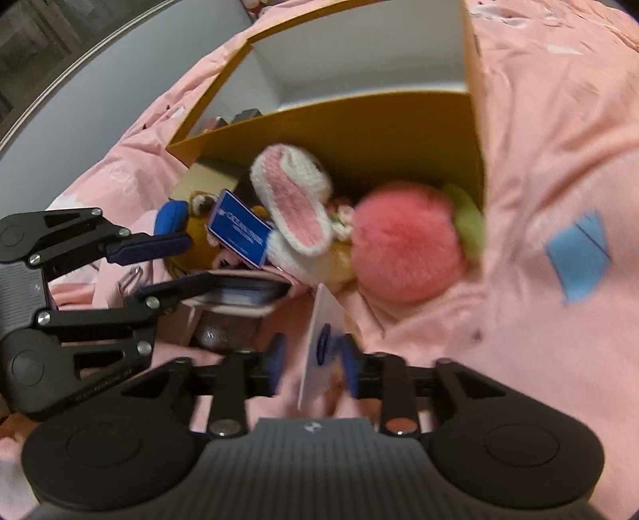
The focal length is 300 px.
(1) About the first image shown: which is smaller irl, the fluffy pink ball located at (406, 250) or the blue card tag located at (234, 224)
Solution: The blue card tag.
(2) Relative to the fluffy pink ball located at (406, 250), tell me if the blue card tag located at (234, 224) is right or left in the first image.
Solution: Left.
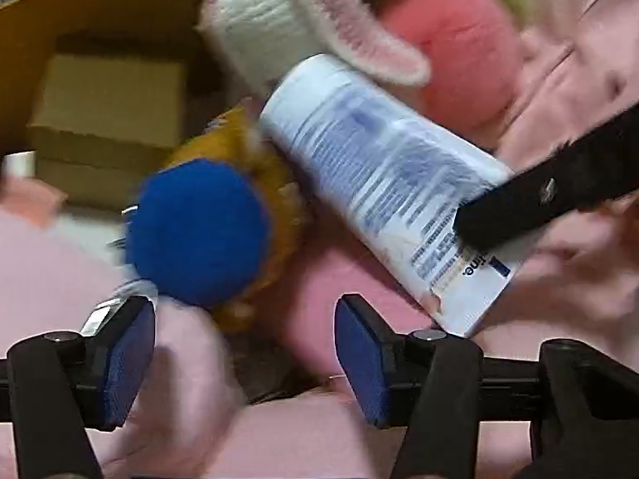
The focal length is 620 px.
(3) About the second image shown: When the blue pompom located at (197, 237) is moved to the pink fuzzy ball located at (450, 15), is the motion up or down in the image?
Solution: Up.
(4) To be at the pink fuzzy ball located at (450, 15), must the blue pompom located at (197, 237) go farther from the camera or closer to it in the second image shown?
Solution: Farther.
